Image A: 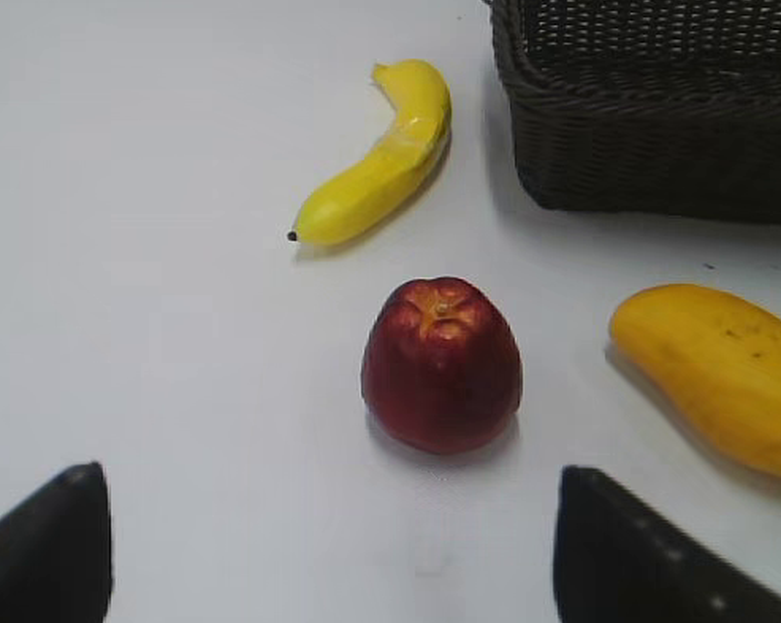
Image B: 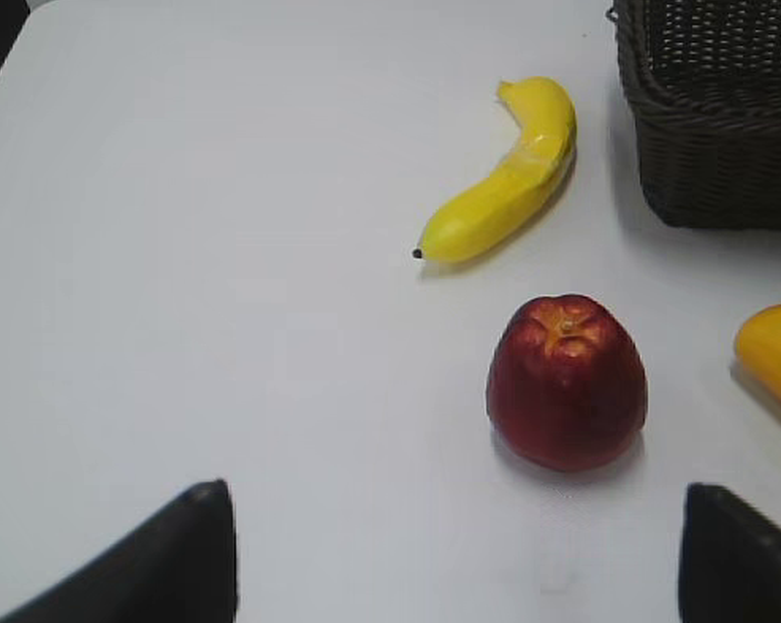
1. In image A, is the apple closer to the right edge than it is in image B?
No
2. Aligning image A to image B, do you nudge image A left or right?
Right
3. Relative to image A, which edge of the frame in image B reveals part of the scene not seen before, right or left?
Left
